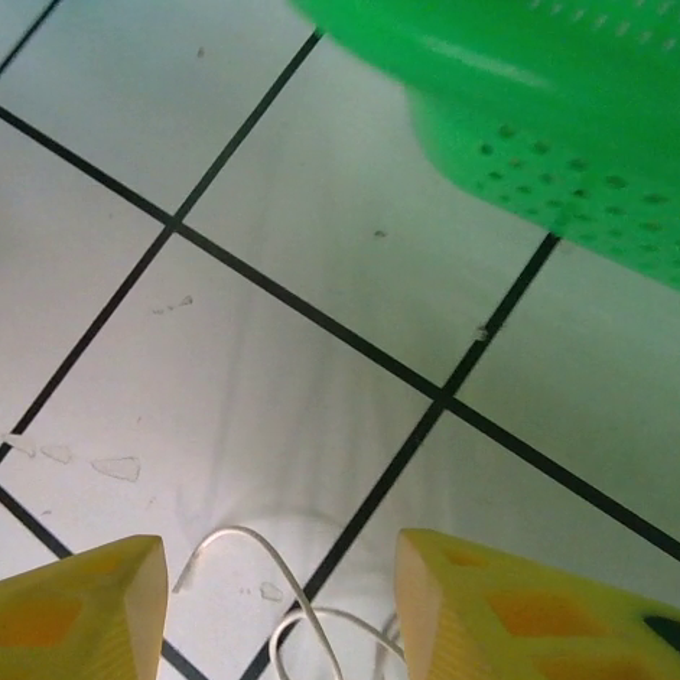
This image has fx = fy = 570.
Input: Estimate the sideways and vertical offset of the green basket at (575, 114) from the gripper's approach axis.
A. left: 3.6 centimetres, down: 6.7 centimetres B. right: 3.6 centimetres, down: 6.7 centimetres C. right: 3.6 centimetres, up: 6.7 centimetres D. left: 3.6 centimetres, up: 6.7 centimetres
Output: C.
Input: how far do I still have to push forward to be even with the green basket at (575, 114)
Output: 0.7 centimetres.
